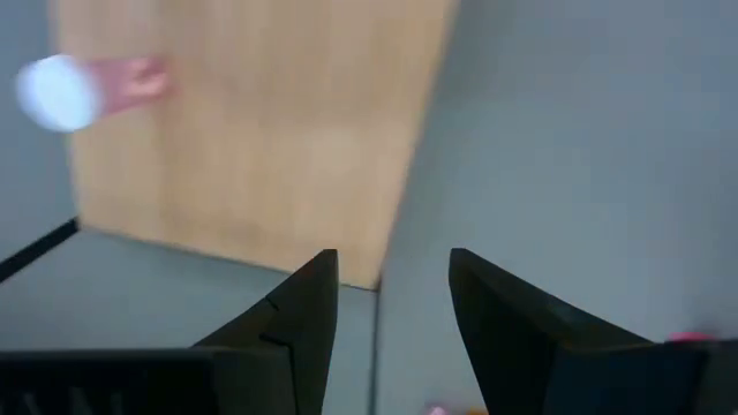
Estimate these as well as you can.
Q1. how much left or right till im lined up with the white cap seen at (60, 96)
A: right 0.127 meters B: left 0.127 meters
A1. B

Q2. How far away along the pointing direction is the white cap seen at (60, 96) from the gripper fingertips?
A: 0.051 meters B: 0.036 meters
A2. A

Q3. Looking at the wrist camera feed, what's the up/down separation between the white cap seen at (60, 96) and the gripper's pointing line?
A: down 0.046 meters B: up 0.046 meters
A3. B

